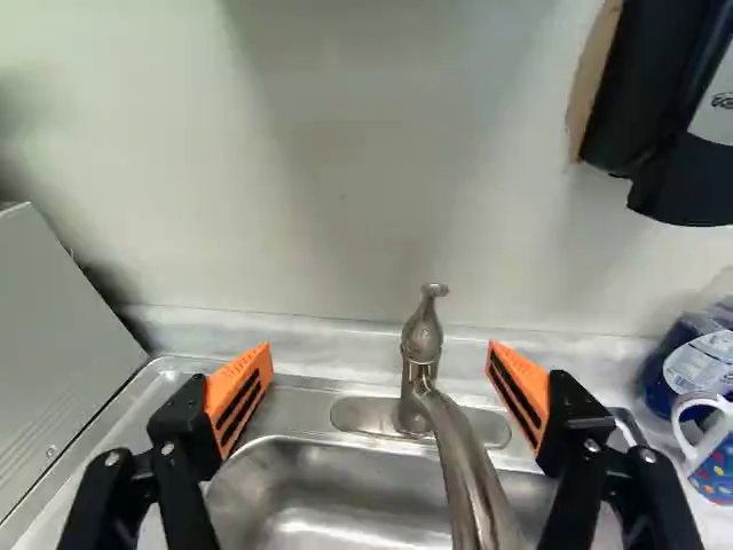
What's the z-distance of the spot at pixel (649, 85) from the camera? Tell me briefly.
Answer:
18.7 centimeters.
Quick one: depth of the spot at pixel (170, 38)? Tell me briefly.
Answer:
Maybe 25.8 centimeters.
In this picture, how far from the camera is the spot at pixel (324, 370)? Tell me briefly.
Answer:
Somewhere near 48.3 centimeters.
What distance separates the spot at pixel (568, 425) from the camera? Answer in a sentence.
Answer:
The camera is 10.9 centimeters from the spot at pixel (568, 425).
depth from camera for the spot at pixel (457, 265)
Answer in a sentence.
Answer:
It's roughly 36.3 centimeters from the lens.
